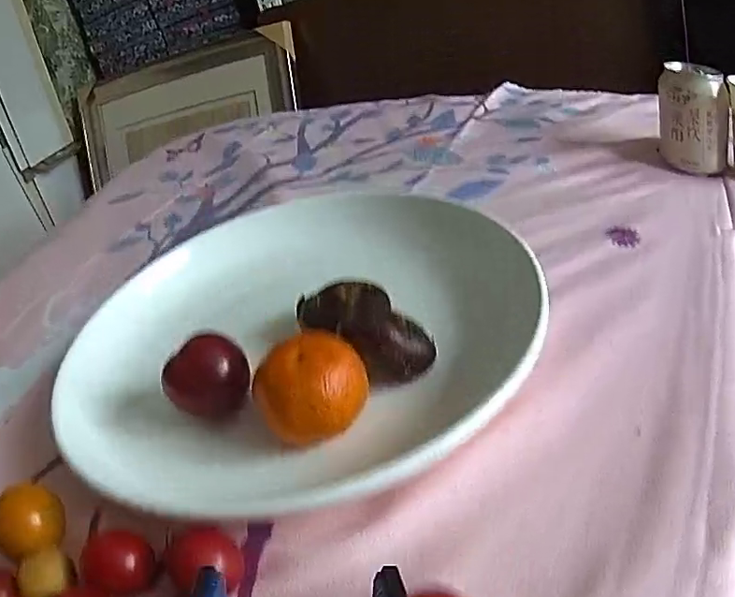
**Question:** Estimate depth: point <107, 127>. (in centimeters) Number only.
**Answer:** 144

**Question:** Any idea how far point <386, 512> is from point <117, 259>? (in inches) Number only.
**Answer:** 14

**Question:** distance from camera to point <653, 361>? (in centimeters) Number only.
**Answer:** 26

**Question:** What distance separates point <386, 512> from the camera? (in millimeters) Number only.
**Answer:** 211

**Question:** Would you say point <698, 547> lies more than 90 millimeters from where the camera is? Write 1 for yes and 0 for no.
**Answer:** 1

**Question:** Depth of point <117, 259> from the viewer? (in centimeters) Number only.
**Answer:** 47

